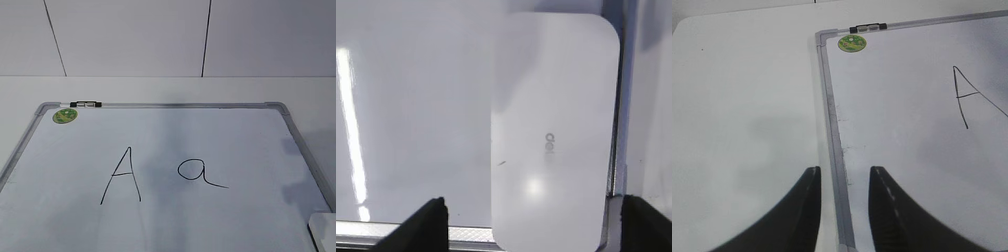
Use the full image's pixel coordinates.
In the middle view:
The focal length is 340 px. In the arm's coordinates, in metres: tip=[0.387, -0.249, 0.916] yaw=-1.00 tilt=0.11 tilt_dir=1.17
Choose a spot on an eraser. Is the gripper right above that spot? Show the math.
Eraser: pixel (551, 133)
Going straight down, the gripper lands at: (537, 162)
Offset right in the image ≈ 0.008 m
Offset up in the image ≈ 0.015 m
Image right, in the arm's axes = (cos(yaw), sin(yaw)) = (cos(-1.00), sin(-1.00)) = (0.540, -0.841)
Image up, in the arm's axes = (-sin(yaw), cos(yaw)) = (0.841, 0.540)
Move = offset right · image right + offset up · image up = 0.008 · (0.540, -0.841) + 0.015 · (0.841, 0.540) = (0.017, 0.001) m
New position = tip + move = (0.387, -0.249) + (0.017, 0.001) = (0.404, -0.248) m
Distance to move = √(0.017² + 0.001²) = 0.017 m
Lined up (within 0.02 m)? 0.017 < 0.02, so yes
